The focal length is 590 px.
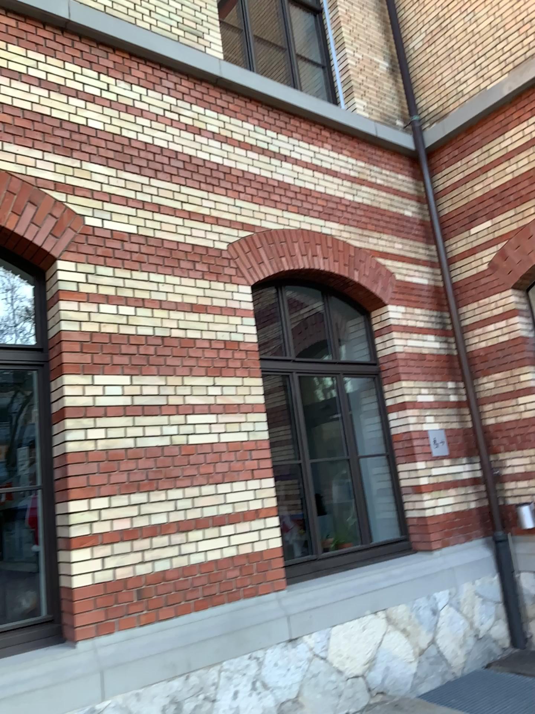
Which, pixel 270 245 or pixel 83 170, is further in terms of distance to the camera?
pixel 270 245

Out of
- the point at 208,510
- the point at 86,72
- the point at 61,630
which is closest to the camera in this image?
the point at 61,630

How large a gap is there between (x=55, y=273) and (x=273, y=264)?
1.80 meters

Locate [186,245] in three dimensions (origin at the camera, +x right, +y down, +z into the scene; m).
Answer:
(-0.61, -0.79, 4.53)

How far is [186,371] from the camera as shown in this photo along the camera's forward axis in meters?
4.25

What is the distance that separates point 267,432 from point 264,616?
4.30ft

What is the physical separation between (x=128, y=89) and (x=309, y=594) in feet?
13.2

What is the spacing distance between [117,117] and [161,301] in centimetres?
145

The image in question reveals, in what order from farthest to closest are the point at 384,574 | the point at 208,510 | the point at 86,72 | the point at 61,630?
the point at 384,574 > the point at 86,72 > the point at 208,510 > the point at 61,630

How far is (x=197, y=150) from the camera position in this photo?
483 cm

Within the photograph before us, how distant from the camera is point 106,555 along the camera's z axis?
11.8 ft

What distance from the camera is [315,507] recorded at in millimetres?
4922

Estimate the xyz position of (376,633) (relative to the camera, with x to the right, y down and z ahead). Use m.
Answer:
(0.84, 2.17, 4.53)

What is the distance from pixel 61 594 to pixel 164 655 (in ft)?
2.36

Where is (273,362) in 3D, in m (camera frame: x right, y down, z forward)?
(0.06, 0.11, 4.80)

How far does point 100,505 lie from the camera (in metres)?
3.67

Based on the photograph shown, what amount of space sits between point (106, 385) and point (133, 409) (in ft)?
0.81

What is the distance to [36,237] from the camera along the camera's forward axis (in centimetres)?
383

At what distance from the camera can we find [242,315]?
184 inches

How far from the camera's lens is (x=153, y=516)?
12.6 feet

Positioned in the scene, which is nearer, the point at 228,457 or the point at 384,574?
the point at 228,457

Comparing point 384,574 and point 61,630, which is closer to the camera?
point 61,630

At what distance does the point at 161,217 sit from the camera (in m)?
4.45
